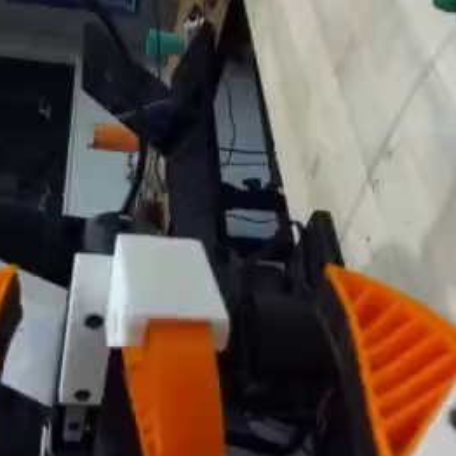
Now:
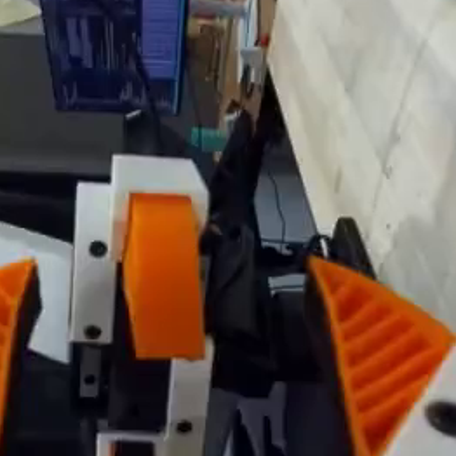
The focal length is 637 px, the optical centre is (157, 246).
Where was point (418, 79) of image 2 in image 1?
[420, 99]
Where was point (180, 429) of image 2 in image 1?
out of view
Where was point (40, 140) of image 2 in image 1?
out of view
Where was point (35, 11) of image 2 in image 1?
out of view
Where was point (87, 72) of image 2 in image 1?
out of view
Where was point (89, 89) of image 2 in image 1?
out of view
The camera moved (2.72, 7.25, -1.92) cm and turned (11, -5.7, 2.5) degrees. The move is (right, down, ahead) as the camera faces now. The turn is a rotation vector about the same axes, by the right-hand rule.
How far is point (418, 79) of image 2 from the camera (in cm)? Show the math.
Match in image 1: (420, 99)
Lens distortion: small
With the camera's turn undone = (420, 99) rotated by (-11, 5.7, -2.5) degrees = (485, 207)
Parallax in y = 207 − 79 = 128 px
Pixels from centre = 207 − 246 = -39 px
Depth = (focal length × move down − pixels from centre × move ahead) / parallax = (637 × 7.25 − (-39) × (-1.92)) / 128 = (4618.25 − 74.88) / 128 = 4543.37 / 128 = 35.5 cm
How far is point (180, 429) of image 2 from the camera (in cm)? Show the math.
Match in image 1: out of view, so can't triangulate
Depth ≈ 29.1 cm
